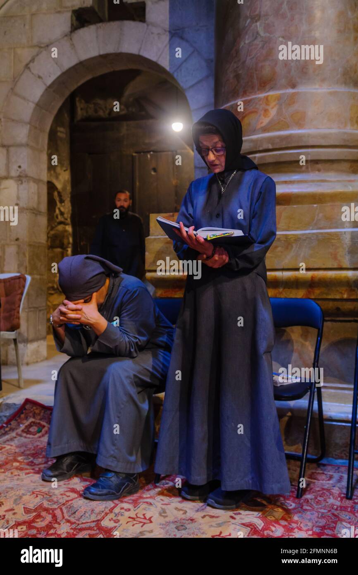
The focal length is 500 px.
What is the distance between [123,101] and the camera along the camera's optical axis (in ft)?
24.7

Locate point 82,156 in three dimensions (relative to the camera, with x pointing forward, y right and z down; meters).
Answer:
(7.61, -1.45, -1.98)

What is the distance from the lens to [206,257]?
2166 mm

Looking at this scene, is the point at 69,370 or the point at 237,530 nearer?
the point at 237,530

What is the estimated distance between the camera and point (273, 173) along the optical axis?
3.54 m

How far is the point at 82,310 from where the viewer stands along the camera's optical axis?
2430 mm

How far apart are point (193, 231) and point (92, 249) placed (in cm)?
333

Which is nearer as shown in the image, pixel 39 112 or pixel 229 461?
pixel 229 461

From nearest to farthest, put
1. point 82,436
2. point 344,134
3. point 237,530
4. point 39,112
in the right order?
point 237,530 < point 82,436 < point 344,134 < point 39,112

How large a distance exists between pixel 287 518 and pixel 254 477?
0.21 meters

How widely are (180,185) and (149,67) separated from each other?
6.32 ft

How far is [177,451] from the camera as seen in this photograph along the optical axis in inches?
92.1

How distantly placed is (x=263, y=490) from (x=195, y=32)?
15.0 ft

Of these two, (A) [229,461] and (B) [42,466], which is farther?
(B) [42,466]

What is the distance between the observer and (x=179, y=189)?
23.7 ft

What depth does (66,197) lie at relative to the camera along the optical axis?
7594 millimetres

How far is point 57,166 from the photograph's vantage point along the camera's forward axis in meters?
7.35

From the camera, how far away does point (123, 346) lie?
2490 mm

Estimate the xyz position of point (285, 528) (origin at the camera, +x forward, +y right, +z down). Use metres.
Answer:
(2.06, 0.43, 0.98)

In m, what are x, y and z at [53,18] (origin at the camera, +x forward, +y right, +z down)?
(5.47, -1.36, -2.91)

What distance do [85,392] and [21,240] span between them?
10.8 feet

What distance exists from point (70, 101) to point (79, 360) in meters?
6.08

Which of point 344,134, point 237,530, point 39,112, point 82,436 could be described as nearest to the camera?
point 237,530
